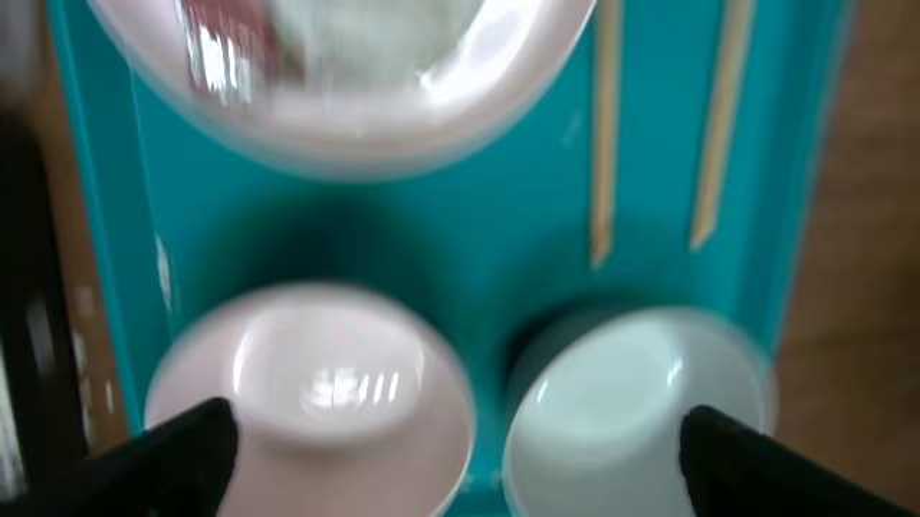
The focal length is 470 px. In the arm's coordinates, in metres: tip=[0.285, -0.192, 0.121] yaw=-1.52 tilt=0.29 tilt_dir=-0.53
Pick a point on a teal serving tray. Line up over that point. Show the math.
Teal serving tray: pixel (462, 239)
Where the gripper would land: (414, 275)
Gap right in the picture ~ 0.022 m
Gap up in the picture ~ 0.017 m
Picture right, in the arm's axes = (cos(yaw), sin(yaw)) = (cos(-1.52), sin(-1.52)) = (0.051, -0.999)
Picture up, in the arm's axes = (-sin(yaw), cos(yaw)) = (0.999, 0.051)
Move = gap right * picture right + gap up * picture up = 0.022 * (0.051, -0.999) + 0.017 * (0.999, 0.051) = (0.018, -0.021) m
Goal = tip + move = (0.285, -0.192) + (0.018, -0.021) = (0.303, -0.213) m
Distance to move = sqrt(0.018**2 + (-0.021)**2) = 0.028 m
Already lined up (within 0.02 m)? 0.028 >= 0.02, so no
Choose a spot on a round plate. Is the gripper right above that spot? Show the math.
Round plate: pixel (375, 137)
Where the gripper would land: (414, 275)
Gap right in the picture ~ -0.016 m
Gap up in the picture ~ 0.062 m
Picture right, in the arm's axes = (cos(yaw), sin(yaw)) = (cos(-1.52), sin(-1.52)) = (0.051, -0.999)
Picture up, in the arm's axes = (-sin(yaw), cos(yaw)) = (0.999, 0.051)
Move = gap right * picture right + gap up * picture up = -0.016 * (0.051, -0.999) + 0.062 * (0.999, 0.051) = (0.061, 0.019) m
Goal = tip + move = (0.285, -0.192) + (0.061, 0.019) = (0.346, -0.173) m
Distance to move = sqrt(0.061**2 + 0.019**2) = 0.064 m
Lined up (within 0.02 m)? 0.064 >= 0.02, so no
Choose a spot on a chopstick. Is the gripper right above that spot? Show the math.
Chopstick: pixel (742, 23)
Where the gripper would land: (414, 275)
Gap right in the picture ~ 0.151 m
Gap up in the picture ~ 0.115 m
Picture right, in the arm's axes = (cos(yaw), sin(yaw)) = (cos(-1.52), sin(-1.52)) = (0.051, -0.999)
Picture up, in the arm's axes = (-sin(yaw), cos(yaw)) = (0.999, 0.051)
Move = gap right * picture right + gap up * picture up = 0.151 * (0.051, -0.999) + 0.115 * (0.999, 0.051) = (0.123, -0.145) m
Goal = tip + move = (0.285, -0.192) + (0.123, -0.145) = (0.408, -0.337) m
Distance to move = sqrt(0.123**2 + (-0.145)**2) = 0.190 m
Lined up (within 0.02 m)? 0.190 >= 0.02, so no
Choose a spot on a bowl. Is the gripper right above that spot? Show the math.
Bowl: pixel (605, 388)
Where the gripper would land: (414, 275)
Gap right in the picture ~ 0.097 m
Gap up in the picture ~ -0.062 m
Picture right, in the arm's axes = (cos(yaw), sin(yaw)) = (cos(-1.52), sin(-1.52)) = (0.051, -0.999)
Picture up, in the arm's axes = (-sin(yaw), cos(yaw)) = (0.999, 0.051)
Move = gap right * picture right + gap up * picture up = 0.097 * (0.051, -0.999) + (-0.062) * (0.999, 0.051) = (-0.057, -0.100) m
Goal = tip + move = (0.285, -0.192) + (-0.057, -0.100) = (0.228, -0.292) m
Distance to move = sqrt((-0.057)**2 + (-0.100)**2) = 0.115 m
Lined up (within 0.02 m)? 0.115 >= 0.02, so no
